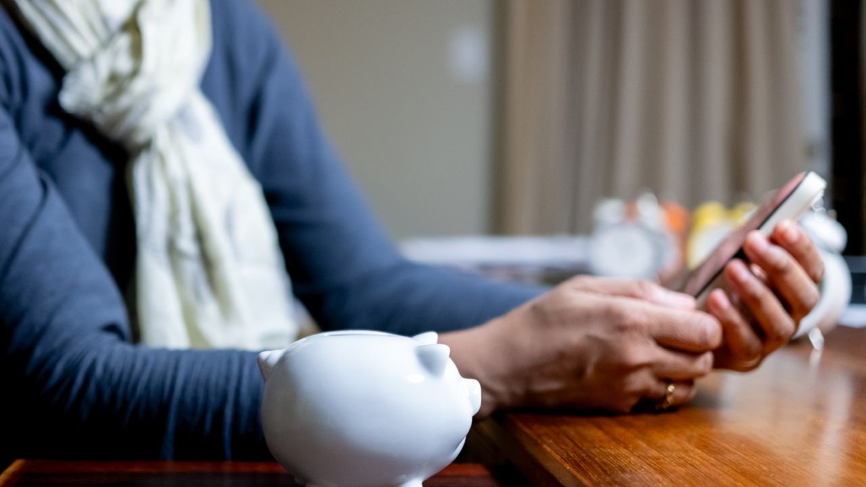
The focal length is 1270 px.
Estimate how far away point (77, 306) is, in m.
0.867
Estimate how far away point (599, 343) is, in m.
0.802
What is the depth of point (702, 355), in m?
0.820
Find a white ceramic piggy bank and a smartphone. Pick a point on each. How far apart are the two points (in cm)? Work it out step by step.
White ceramic piggy bank: pixel (365, 407), depth ≈ 62.5 cm
Smartphone: pixel (758, 221), depth ≈ 84.4 cm
Offset across the image ≈ 26.8 cm
Depth offset = 84.4 - 62.5 = 21.9 cm
Total distance = √(offset across the image² + depth offset²) = √(26.8² + 21.9²) = 34.6 cm
